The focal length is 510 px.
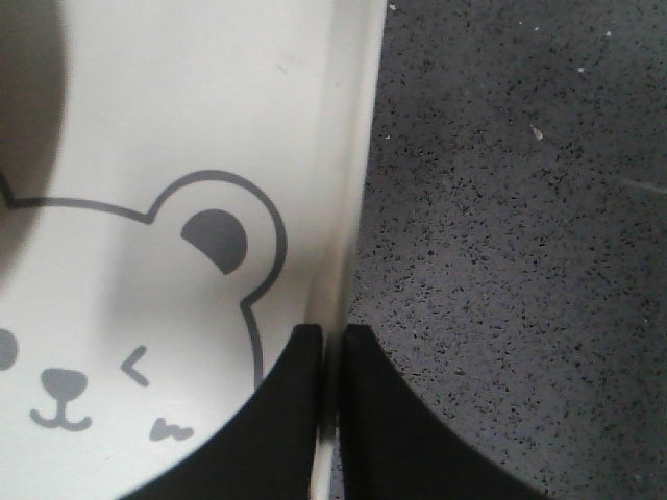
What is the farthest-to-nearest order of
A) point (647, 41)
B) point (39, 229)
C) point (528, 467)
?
point (647, 41)
point (528, 467)
point (39, 229)

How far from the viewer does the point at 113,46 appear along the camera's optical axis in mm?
136

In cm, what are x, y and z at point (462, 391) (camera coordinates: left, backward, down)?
(-6.4, -26.3, 8.1)

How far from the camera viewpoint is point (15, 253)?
0.13 metres

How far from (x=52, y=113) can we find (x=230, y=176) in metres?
0.05

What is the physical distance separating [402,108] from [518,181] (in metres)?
0.07

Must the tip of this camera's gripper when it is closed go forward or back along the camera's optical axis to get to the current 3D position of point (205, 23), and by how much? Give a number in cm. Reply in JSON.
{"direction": "forward", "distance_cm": 1.9}

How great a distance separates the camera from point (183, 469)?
0.06 m

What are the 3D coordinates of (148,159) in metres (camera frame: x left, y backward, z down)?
(0.048, -0.133, -0.019)

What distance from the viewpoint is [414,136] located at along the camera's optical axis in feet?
0.91

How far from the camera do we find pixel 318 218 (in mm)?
135

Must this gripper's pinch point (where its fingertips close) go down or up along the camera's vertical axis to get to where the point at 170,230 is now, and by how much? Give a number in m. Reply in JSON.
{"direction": "up", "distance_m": 0.030}

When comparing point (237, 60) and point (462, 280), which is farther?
point (462, 280)

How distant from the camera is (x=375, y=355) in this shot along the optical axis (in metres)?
0.10

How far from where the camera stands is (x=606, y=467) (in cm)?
25.9

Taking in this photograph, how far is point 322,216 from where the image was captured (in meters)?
0.14

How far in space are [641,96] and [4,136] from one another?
0.960ft

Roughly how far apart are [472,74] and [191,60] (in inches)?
7.36

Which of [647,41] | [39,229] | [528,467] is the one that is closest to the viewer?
[39,229]

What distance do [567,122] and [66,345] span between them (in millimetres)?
257

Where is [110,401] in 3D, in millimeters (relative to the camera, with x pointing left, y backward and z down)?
(57, -133, 44)

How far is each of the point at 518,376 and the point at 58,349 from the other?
214 millimetres

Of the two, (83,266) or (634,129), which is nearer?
(83,266)

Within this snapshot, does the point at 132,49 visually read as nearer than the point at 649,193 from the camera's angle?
Yes

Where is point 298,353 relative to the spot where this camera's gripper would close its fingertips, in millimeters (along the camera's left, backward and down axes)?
(7, 21, -7)

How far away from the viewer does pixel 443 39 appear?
0.28 meters

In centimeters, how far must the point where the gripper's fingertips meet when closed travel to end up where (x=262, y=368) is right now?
2.4
